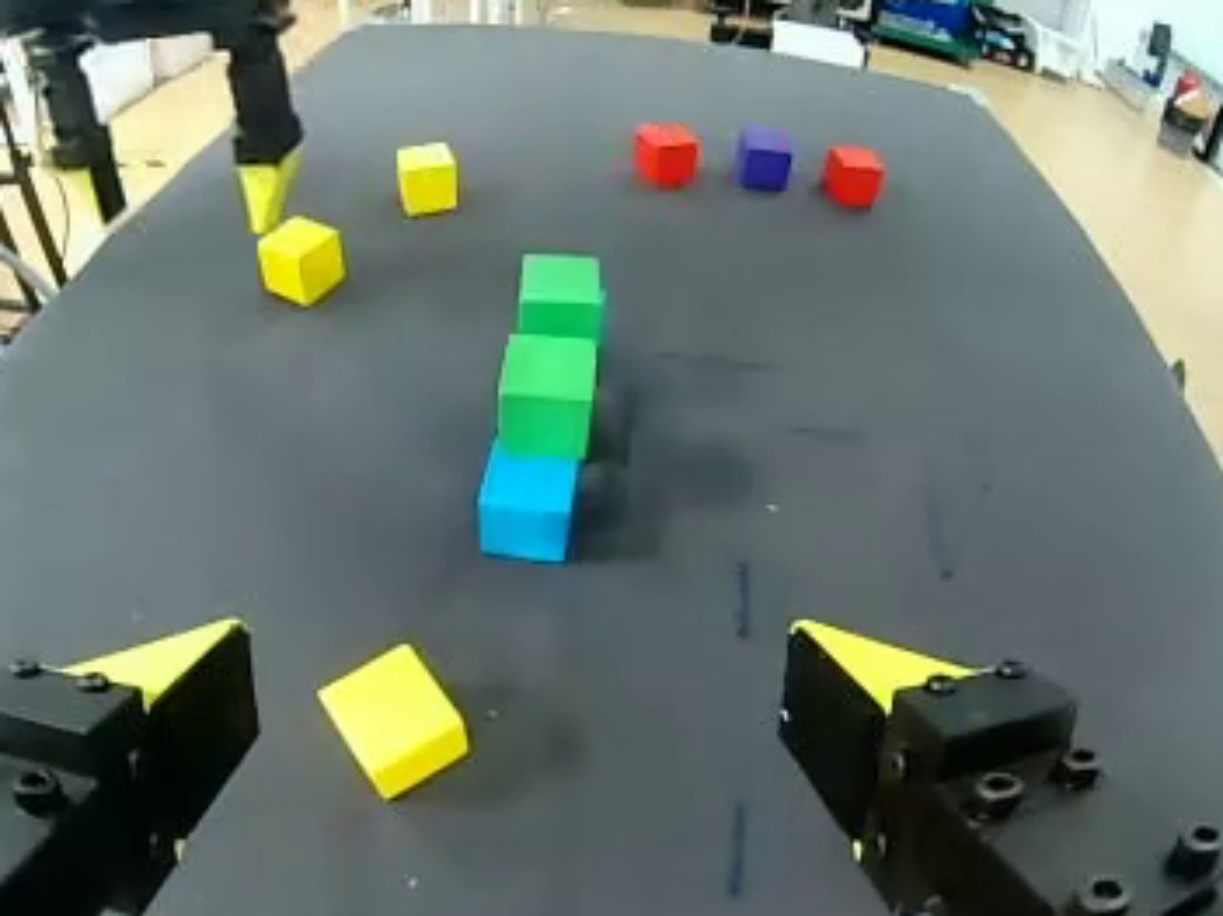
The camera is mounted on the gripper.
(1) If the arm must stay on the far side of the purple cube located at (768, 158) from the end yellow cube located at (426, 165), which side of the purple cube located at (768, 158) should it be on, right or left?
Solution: Right
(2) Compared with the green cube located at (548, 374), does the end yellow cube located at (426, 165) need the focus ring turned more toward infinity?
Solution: Yes
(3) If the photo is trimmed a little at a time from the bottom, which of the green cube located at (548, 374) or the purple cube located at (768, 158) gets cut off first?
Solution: The green cube
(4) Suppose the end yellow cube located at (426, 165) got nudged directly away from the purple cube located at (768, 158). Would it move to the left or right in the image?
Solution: Left
